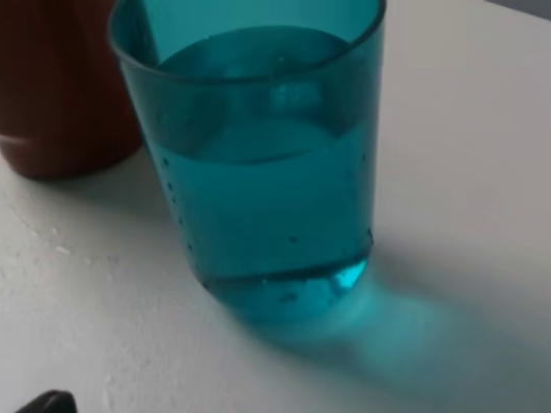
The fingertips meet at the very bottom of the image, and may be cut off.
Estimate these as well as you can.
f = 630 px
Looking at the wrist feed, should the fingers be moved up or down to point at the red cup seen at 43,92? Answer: up
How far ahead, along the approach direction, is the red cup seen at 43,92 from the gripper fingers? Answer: 14.7 centimeters
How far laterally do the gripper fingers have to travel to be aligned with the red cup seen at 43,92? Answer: left by 9.6 centimeters
